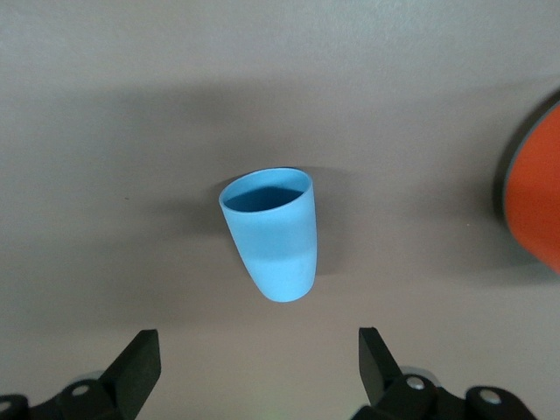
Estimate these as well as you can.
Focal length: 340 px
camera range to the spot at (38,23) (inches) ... 10.4
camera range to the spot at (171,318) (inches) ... 15.3
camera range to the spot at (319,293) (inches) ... 14.5
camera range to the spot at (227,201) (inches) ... 11.7
